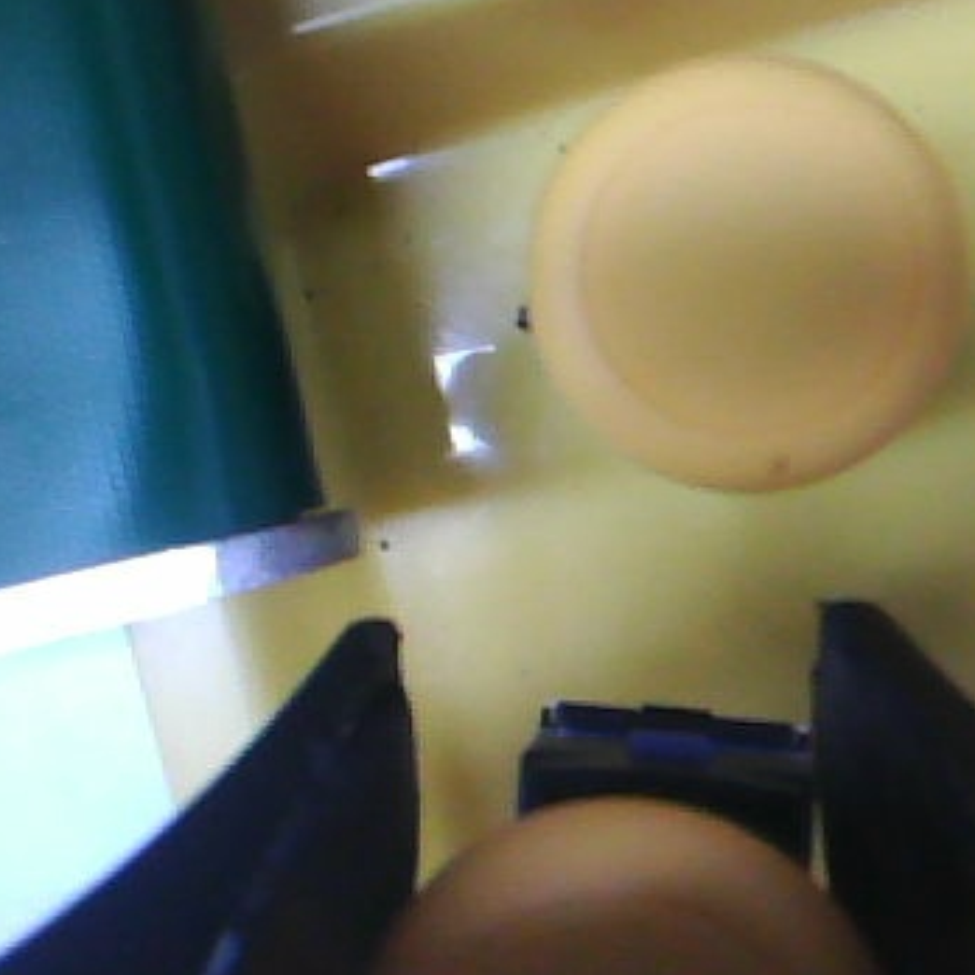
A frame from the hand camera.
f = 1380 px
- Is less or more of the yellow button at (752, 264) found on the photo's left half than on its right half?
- less
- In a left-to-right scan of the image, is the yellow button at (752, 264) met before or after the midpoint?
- after
